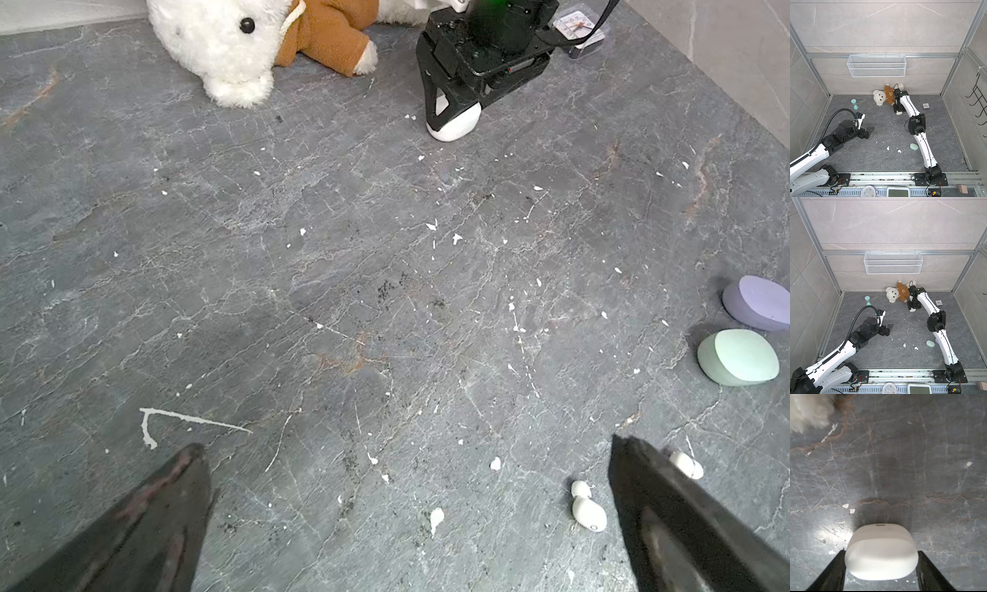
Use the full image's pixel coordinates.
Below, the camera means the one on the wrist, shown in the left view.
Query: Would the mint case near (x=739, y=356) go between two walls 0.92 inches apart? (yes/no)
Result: no
